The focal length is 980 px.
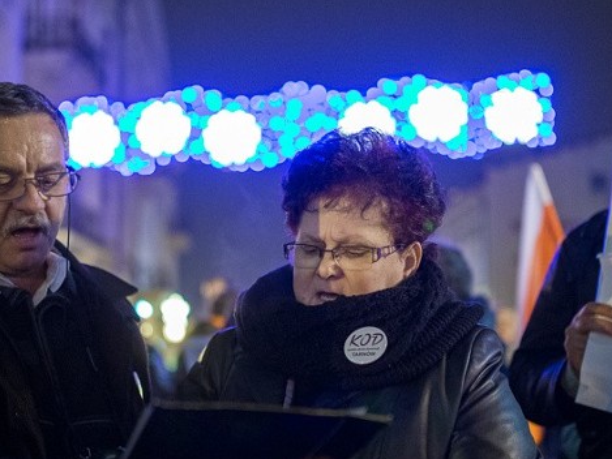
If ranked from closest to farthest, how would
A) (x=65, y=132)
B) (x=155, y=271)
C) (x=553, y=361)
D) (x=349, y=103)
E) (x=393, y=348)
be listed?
(x=393, y=348) < (x=65, y=132) < (x=553, y=361) < (x=349, y=103) < (x=155, y=271)

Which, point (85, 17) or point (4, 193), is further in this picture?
point (85, 17)

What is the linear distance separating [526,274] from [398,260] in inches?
223

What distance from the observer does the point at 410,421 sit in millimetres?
2039

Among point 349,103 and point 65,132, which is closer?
point 65,132

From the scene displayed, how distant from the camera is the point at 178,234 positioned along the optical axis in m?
49.0

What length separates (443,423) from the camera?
204 cm

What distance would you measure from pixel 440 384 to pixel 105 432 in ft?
2.63

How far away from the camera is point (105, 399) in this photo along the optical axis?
2353mm

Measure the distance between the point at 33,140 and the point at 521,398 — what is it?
1.68 meters

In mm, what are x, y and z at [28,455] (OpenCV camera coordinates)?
(-597, 486, 2078)

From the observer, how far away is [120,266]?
101 feet

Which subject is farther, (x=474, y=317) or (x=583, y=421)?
(x=583, y=421)

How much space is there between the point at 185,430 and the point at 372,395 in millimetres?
726

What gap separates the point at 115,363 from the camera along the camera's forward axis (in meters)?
2.44

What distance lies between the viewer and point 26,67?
21719 mm

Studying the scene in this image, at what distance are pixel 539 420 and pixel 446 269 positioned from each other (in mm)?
2002

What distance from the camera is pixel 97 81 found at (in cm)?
2572

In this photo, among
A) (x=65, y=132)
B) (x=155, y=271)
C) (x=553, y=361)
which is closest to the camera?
(x=65, y=132)

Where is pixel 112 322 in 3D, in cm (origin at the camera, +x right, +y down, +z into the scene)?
(-50, 24, 252)

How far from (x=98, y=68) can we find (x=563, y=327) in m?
24.0

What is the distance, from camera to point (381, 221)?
7.33 ft

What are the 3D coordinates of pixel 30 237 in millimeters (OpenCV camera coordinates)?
(-669, 21, 2381)
